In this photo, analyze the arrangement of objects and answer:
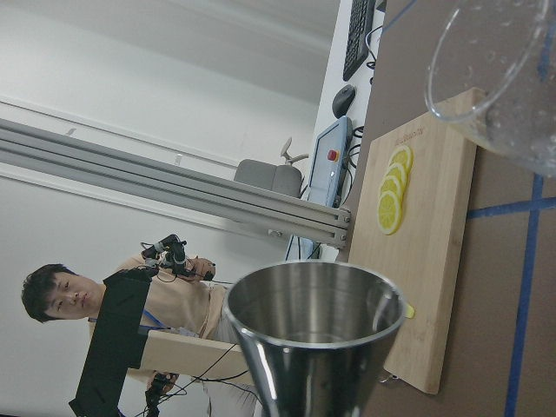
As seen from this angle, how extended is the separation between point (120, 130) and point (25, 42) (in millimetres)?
778

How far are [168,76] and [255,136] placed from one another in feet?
2.277

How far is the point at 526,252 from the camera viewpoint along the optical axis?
34.6 cm

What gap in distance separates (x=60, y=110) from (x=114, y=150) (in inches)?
86.24

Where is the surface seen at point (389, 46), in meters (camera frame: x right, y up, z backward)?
(0.204, 0.302, -0.741)

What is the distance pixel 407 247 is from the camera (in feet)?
1.616

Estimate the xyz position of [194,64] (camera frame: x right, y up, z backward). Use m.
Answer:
(-0.569, 0.987, -2.727)

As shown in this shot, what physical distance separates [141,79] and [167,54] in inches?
9.92

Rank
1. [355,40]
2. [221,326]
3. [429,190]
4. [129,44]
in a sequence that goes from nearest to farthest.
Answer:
1. [429,190]
2. [355,40]
3. [221,326]
4. [129,44]

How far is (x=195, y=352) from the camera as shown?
1.235 meters

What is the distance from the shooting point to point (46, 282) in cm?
144.0

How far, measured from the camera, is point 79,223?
7.903ft

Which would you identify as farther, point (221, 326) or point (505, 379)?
point (221, 326)

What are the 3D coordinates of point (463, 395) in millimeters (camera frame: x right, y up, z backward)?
(171, -171, -372)

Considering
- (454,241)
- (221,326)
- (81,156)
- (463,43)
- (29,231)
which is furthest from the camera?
(29,231)

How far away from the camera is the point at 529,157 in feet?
0.526

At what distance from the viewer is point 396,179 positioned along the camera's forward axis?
0.539m

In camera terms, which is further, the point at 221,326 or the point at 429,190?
the point at 221,326

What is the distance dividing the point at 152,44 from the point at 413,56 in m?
2.442

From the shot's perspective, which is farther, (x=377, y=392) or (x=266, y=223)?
(x=266, y=223)

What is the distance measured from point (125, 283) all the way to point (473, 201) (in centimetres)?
103.9

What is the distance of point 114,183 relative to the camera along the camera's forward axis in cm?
62.1

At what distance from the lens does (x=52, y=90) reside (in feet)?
8.086
